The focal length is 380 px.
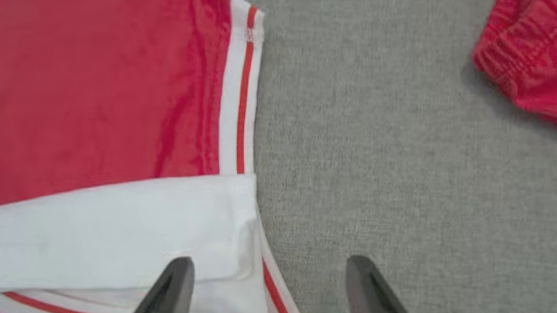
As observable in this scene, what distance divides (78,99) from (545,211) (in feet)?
0.720

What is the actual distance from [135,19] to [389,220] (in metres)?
0.159

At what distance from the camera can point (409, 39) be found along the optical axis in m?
0.195

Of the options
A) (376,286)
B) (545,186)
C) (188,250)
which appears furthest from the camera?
(545,186)

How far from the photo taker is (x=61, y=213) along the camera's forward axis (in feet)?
0.483

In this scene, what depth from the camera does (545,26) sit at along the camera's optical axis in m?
0.155

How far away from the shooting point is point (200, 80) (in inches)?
7.33

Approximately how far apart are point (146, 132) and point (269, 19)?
8.5 centimetres

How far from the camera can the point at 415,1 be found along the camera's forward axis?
0.204 m

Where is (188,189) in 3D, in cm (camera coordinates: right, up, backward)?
(-3.5, -1.3, -14.8)

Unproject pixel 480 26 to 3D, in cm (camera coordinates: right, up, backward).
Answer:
(9.9, 6.4, -19.7)

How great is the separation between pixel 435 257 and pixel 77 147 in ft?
0.551

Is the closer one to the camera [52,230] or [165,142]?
[52,230]

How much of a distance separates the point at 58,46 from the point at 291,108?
125 mm

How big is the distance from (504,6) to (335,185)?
121mm

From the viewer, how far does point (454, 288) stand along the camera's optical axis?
15.3cm

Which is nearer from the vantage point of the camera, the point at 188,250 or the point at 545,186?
the point at 188,250

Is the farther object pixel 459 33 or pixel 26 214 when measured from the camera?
pixel 459 33

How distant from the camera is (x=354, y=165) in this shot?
0.172m

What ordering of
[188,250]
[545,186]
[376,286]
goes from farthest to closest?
[545,186] → [188,250] → [376,286]

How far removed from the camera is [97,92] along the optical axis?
0.186 m

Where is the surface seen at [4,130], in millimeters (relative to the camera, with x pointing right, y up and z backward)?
(-131, 13, -177)

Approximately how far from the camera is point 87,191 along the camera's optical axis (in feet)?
0.496
